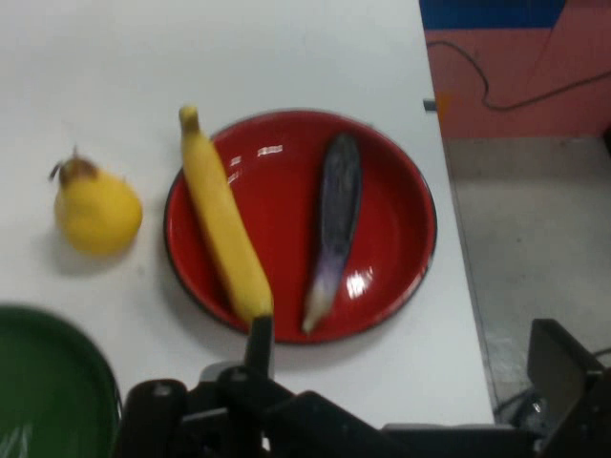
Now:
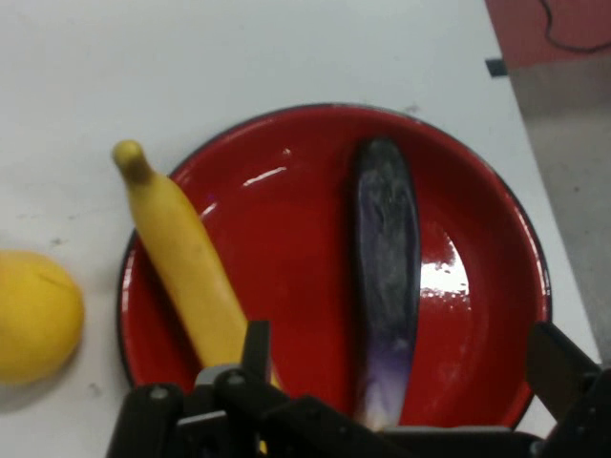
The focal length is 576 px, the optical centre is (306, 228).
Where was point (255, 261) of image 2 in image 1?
[255, 204]
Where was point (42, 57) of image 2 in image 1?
[128, 65]
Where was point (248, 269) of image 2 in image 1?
[250, 208]
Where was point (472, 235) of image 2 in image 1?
[396, 203]
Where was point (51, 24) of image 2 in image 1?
[136, 44]
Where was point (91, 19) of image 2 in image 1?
[164, 45]
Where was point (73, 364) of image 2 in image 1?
[128, 252]
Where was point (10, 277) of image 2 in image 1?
[104, 182]
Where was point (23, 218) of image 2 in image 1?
[105, 161]
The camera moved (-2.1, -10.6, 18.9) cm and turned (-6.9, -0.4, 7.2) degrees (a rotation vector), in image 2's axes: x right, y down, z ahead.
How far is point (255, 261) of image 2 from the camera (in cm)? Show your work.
In image 1: (255, 204)
Lens distortion: small
Without the rotation = (255, 204) rotated by (6.9, 0.4, -7.2) degrees = (251, 140)
Shift in y = 140 - 261 = -121 px
Pixels from centre = 140 - 228 = -88 px
Depth = (focal length * move down - pixels from centre * move ahead) / shift = (576 * (-10.6) - (-88) * 18.9) / (-121) = (-6105.6 - (-1663.2)) / (-121) = -4442.4 / (-121) = 36.7 cm
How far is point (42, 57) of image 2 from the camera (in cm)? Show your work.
In image 1: (128, 65)
Lens distortion: small
Without the rotation = (128, 65) rotated by (6.9, 0.4, -7.2) degrees = (101, 12)
Shift in x = 101 - 42 = 59 px
Pixels from centre = 101 - 306 = -205 px
Depth = (focal length * move right - pixels from centre * move ahead) / shift = (576 * (-2.1) - (-205) * 18.9) / 59 = (-1209.6 - (-3874.5)) / 59 = 2664.9 / 59 = 45.2 cm
